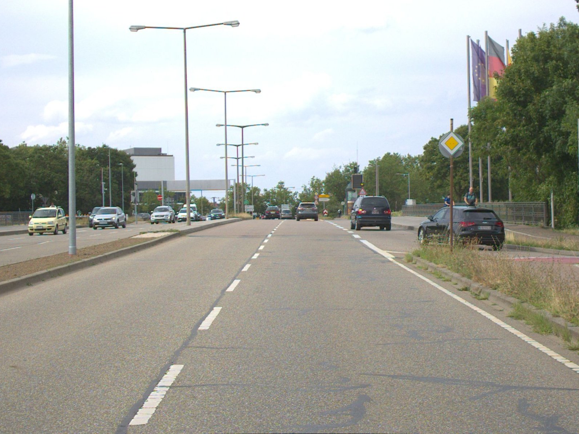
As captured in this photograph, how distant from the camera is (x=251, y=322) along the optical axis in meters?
15.2

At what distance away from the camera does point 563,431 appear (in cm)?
830

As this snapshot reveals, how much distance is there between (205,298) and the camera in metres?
18.9

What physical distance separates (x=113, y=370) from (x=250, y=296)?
8.13 metres

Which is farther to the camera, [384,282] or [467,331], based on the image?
[384,282]

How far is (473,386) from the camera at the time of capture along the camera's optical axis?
33.7 ft

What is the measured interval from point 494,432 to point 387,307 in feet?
29.4

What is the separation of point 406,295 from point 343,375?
8764 millimetres

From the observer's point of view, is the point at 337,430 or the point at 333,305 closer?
the point at 337,430

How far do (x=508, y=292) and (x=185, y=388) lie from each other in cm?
932

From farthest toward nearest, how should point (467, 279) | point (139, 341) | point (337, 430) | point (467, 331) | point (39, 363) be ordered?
1. point (467, 279)
2. point (467, 331)
3. point (139, 341)
4. point (39, 363)
5. point (337, 430)

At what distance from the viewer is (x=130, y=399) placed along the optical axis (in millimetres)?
9496

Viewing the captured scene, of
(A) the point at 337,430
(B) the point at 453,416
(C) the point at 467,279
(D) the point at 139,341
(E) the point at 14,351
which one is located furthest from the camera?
(C) the point at 467,279

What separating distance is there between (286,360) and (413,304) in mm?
6369

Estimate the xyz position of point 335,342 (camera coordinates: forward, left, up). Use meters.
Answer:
(13.22, -0.49, -1.33)

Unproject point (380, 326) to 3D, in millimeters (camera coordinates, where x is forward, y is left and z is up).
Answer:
(14806, -1091, -1299)

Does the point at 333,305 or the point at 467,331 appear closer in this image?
the point at 467,331

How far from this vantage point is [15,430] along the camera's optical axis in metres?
8.26

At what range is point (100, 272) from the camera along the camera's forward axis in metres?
25.0

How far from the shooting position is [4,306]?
56.8ft

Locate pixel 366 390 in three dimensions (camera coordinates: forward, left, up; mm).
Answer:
(10119, -630, -1404)

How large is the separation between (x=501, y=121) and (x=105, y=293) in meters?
37.8

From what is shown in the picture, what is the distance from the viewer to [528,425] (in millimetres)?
8532
